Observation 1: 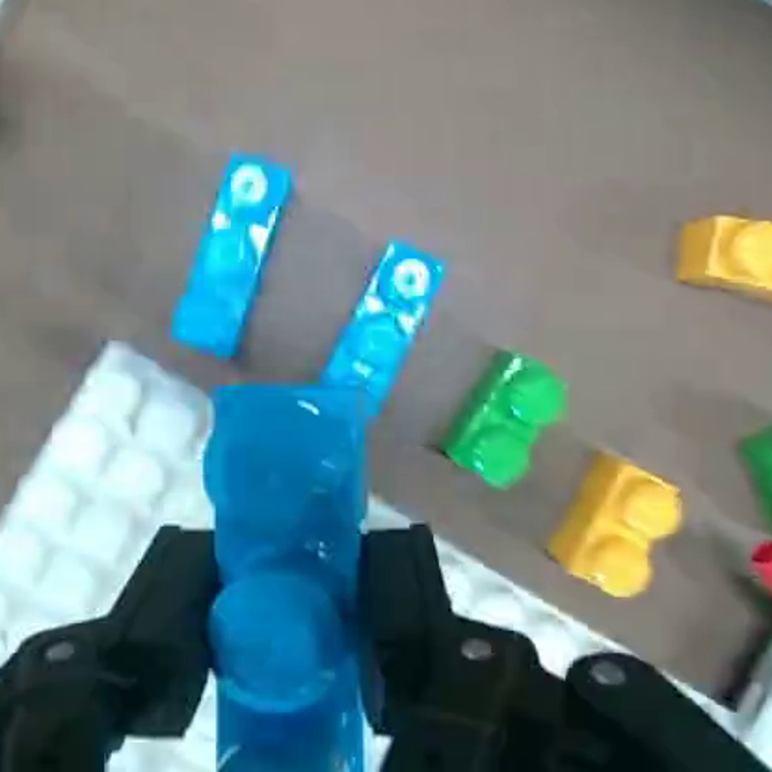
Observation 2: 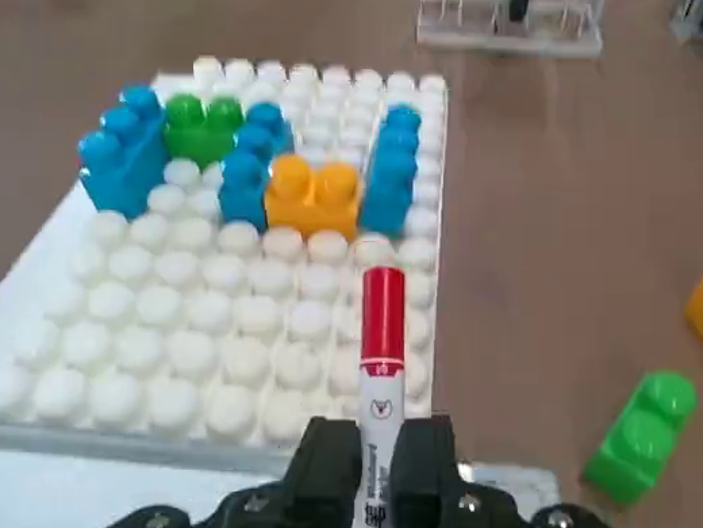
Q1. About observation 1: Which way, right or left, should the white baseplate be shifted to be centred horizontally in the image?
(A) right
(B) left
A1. A

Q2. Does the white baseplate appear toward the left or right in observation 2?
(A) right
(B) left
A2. B

